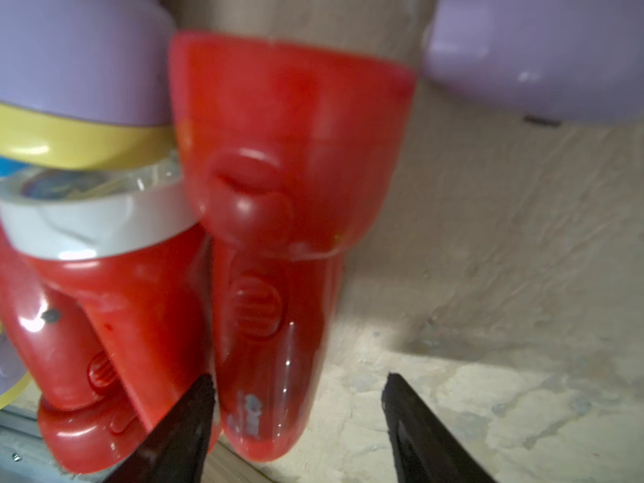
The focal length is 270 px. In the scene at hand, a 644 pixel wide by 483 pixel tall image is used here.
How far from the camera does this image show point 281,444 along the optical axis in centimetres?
9.1

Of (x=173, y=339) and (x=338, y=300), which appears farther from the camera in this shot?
(x=338, y=300)

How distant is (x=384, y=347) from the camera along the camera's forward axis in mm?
111

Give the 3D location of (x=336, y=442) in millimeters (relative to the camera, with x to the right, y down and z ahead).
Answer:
(7, 99, 145)

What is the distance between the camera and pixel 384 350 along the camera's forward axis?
11.2 centimetres

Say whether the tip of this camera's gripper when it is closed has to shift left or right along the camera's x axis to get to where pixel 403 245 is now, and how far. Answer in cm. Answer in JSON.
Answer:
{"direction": "right", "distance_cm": 3.3}

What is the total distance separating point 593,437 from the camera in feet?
0.368

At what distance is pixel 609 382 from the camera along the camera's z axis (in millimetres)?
100

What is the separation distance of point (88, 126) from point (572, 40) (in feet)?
0.276

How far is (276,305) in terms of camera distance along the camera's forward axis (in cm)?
6.3

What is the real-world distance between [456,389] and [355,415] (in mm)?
48

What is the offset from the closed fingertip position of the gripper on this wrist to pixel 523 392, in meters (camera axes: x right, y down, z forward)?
(0.082, 0.003, 0.013)

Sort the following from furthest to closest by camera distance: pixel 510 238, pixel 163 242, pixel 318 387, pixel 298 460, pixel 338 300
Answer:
pixel 298 460 → pixel 318 387 → pixel 338 300 → pixel 510 238 → pixel 163 242

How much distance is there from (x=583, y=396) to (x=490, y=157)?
0.300 ft

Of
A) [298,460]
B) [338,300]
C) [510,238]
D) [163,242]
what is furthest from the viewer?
[298,460]

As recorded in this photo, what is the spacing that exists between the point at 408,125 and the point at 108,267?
82mm

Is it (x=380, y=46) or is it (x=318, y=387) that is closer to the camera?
(x=380, y=46)

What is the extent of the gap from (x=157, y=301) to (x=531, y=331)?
117 mm

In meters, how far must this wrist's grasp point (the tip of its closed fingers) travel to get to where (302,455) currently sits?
0.089

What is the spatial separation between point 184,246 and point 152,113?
30 mm

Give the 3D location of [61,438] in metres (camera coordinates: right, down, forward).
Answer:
(-0.111, 0.079, 0.107)

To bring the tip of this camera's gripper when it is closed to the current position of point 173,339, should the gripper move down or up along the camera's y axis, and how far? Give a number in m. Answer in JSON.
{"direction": "up", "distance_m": 0.024}

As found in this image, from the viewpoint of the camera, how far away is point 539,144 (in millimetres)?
73

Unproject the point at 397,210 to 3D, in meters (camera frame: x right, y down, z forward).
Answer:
(0.023, -0.009, 0.086)

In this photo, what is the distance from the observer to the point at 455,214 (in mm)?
84

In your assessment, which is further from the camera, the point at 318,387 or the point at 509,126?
the point at 318,387

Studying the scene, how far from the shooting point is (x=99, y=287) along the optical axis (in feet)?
0.194
